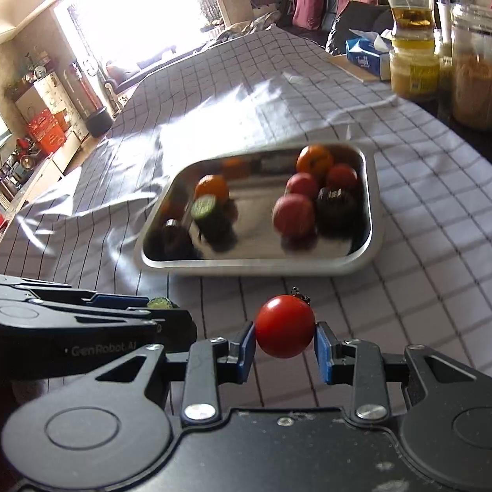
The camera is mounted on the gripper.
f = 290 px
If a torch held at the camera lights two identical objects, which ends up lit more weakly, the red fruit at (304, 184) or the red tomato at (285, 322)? the red fruit
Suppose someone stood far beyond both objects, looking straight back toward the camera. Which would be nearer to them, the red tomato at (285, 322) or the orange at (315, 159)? the orange
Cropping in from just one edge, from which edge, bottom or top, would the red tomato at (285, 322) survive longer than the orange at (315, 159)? top
